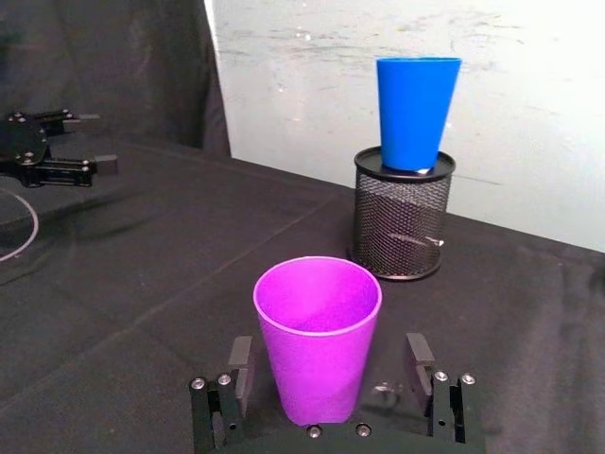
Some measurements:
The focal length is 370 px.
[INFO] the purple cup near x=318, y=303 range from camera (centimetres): 23
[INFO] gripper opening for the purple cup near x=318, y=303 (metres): 0.05
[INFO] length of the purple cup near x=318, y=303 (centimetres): 9
